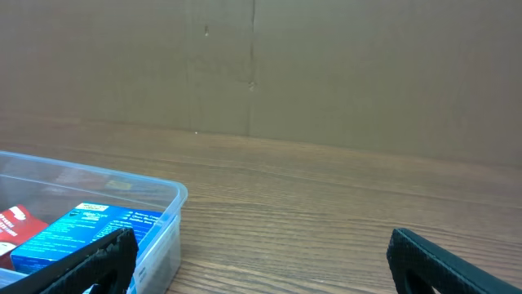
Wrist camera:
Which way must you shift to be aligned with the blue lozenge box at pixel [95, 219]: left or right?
Left
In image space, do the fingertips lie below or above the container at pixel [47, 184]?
Below
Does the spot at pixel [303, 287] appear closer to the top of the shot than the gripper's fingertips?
No
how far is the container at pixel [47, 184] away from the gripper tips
0.347 m
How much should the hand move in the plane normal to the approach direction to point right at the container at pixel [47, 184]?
Left: 0.262 m, down: 0.107 m
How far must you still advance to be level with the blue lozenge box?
0.137 m
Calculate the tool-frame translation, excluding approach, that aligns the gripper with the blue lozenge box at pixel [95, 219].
Left: 0.166 m, down: 0.106 m
